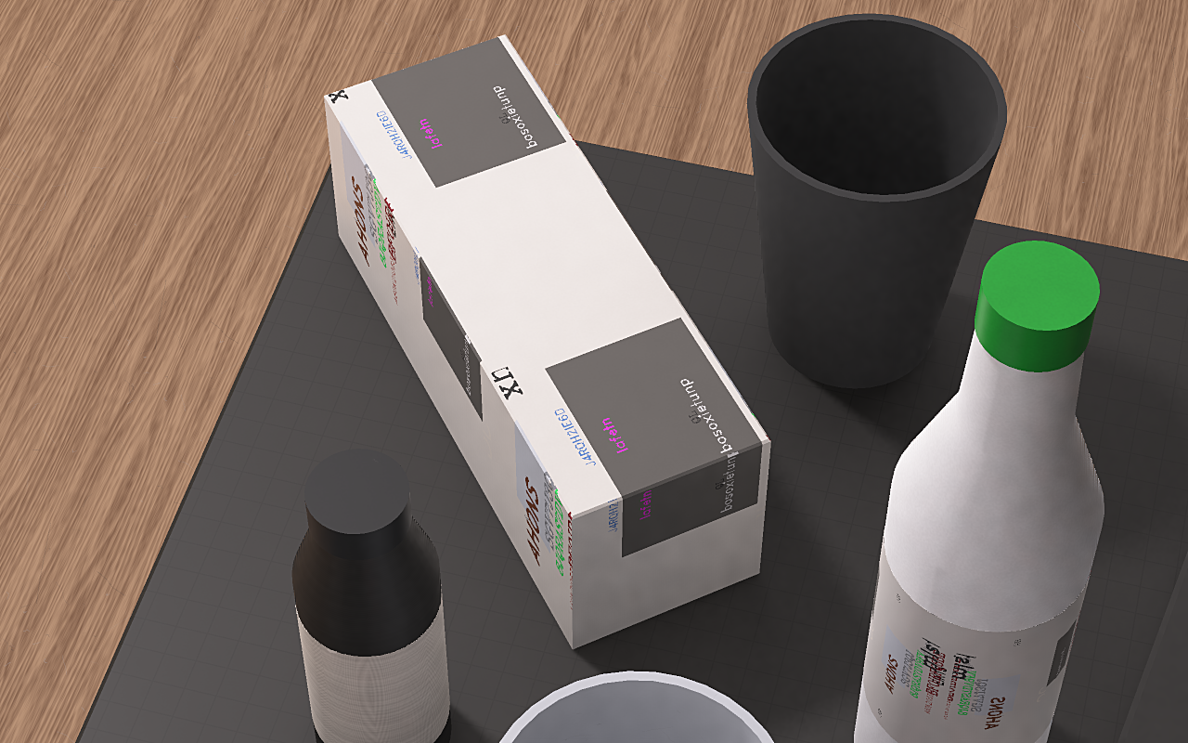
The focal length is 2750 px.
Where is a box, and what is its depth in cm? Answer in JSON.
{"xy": [548, 341], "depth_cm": 88.9}
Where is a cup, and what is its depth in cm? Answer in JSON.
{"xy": [867, 137], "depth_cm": 96.4}
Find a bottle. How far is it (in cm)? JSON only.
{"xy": [370, 607], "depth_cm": 79.7}
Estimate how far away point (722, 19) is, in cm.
204.2
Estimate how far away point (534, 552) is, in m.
0.907
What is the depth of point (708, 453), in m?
0.862
